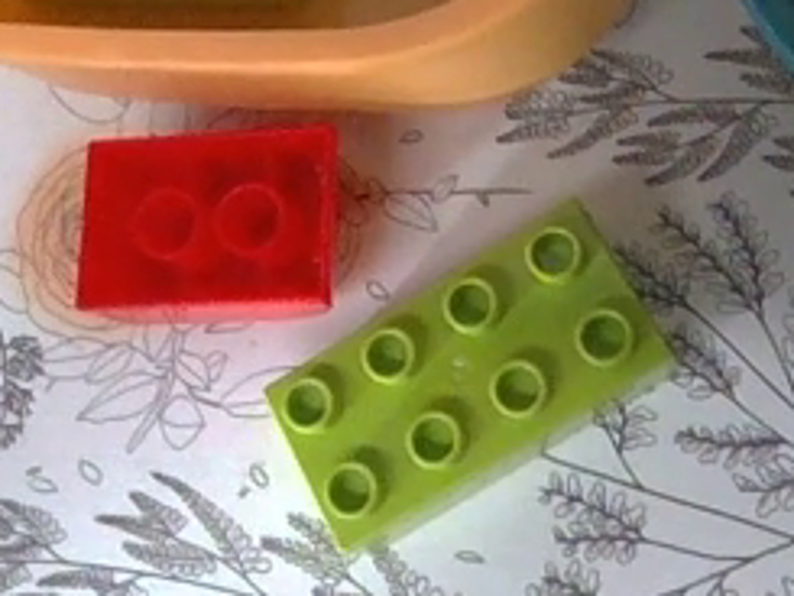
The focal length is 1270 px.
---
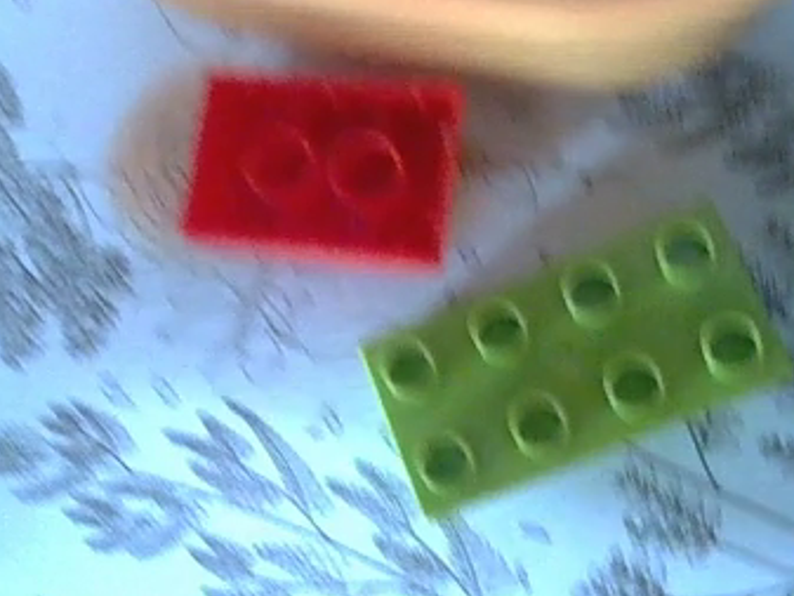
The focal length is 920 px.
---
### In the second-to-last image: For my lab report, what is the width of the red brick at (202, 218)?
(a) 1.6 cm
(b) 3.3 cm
b

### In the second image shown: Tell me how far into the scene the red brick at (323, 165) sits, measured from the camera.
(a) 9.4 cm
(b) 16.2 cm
b

